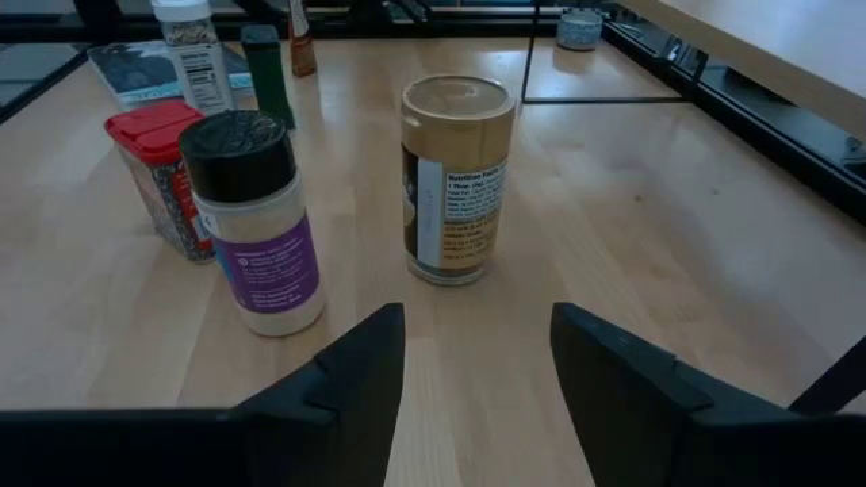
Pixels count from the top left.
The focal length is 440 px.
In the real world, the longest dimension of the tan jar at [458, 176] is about 12.1 cm.
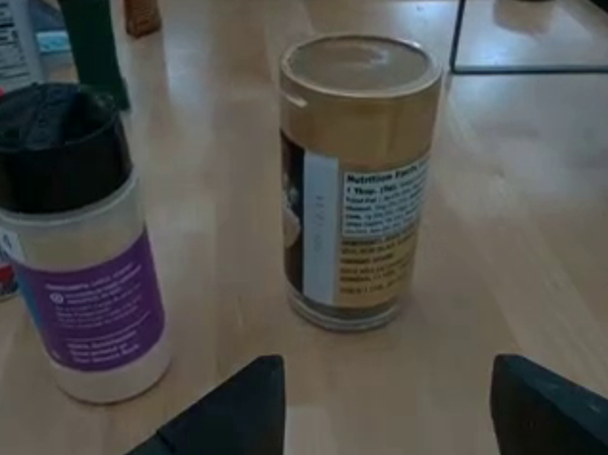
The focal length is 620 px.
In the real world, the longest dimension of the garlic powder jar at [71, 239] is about 11.5 cm.
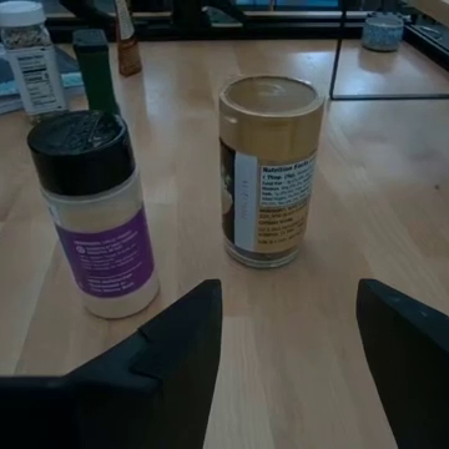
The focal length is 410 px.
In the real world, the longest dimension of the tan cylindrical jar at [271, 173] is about 12.2 cm.
